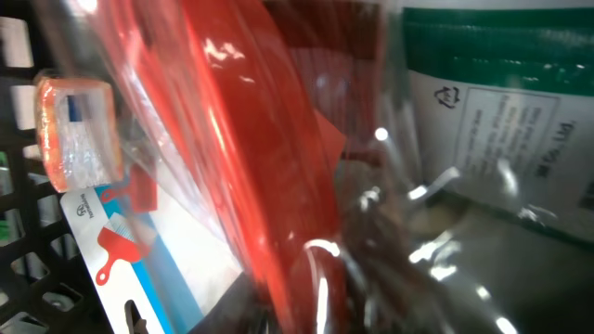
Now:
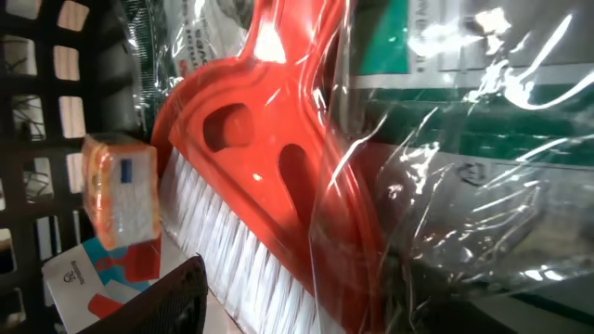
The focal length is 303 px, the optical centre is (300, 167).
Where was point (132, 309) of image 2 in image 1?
on the gripper
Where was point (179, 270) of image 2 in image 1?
on the gripper
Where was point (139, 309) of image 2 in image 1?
on the gripper
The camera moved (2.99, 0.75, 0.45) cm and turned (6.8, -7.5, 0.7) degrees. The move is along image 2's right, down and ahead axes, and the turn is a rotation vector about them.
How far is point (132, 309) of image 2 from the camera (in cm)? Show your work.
In image 1: it moves with the camera, so can't triangulate
Depth ≈ 6.1 cm
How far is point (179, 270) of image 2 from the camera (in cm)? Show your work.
In image 1: it moves with the camera, so can't triangulate
Depth ≈ 8.0 cm
